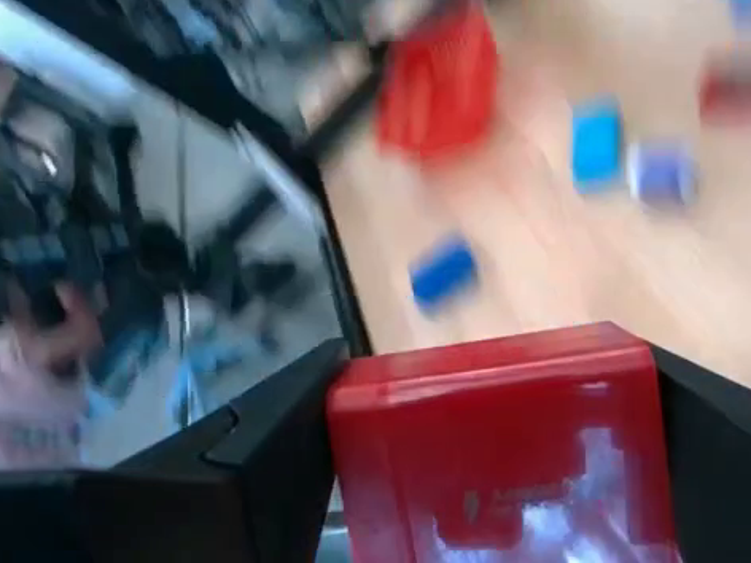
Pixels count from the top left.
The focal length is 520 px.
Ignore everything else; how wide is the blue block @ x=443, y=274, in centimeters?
4.0 centimeters

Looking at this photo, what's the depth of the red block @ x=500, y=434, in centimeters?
8.1 centimeters

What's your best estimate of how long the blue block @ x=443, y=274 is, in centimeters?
6.3 centimeters

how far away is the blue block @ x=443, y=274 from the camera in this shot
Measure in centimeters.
45.4 centimeters

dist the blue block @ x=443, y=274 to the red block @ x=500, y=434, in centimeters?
37.4 centimeters

